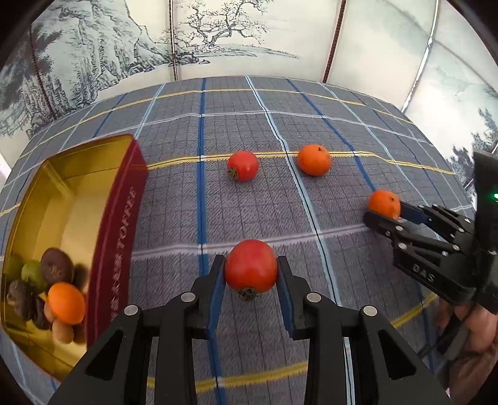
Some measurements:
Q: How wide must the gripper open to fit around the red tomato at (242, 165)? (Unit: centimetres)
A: 3.0
